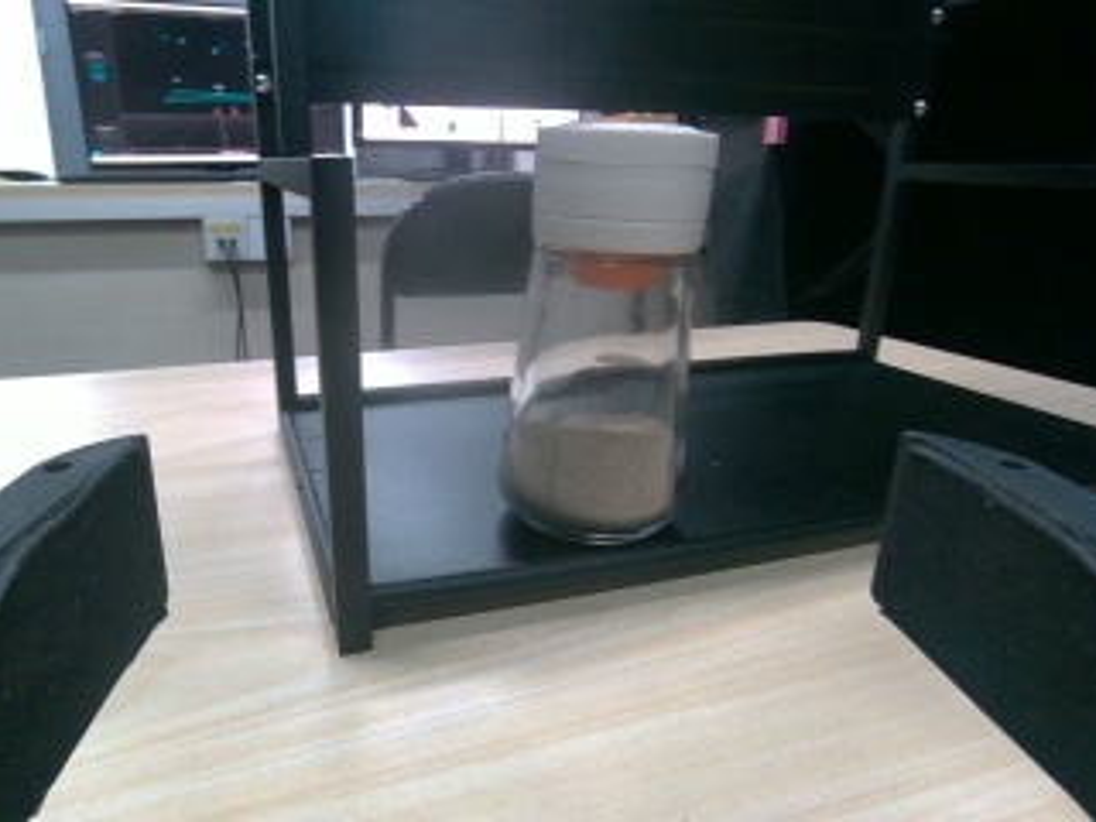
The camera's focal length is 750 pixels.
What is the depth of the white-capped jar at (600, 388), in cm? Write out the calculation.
Real size ≈ 16.8 cm
Edges: (583, 542), (631, 124)
Size in pixels = √((631 - 583)² + (542 - 124)²) = 421 px
Depth = focal length × real size / size in pixels = 750 × 16.8 / 421 = 29.9 cm
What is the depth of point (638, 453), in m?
0.313
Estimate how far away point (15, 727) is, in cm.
6.6
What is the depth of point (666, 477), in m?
0.325
